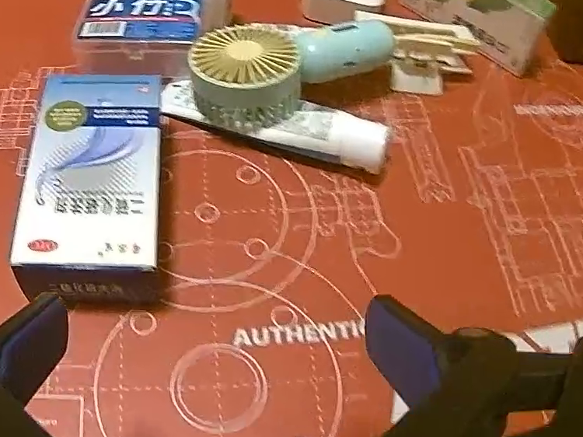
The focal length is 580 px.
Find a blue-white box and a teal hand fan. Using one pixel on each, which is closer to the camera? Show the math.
Blue-white box: at (90, 182), depth ≈ 26.4 cm
Teal hand fan: at (273, 69), depth ≈ 31.0 cm
Comparison: 26.4 < 31.0
Closer: blue-white box
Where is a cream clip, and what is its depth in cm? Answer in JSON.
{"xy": [428, 50], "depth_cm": 35.5}
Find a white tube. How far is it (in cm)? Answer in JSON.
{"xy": [312, 135], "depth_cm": 31.5}
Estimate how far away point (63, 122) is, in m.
0.287
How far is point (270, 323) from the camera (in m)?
0.267
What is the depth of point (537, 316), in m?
0.269
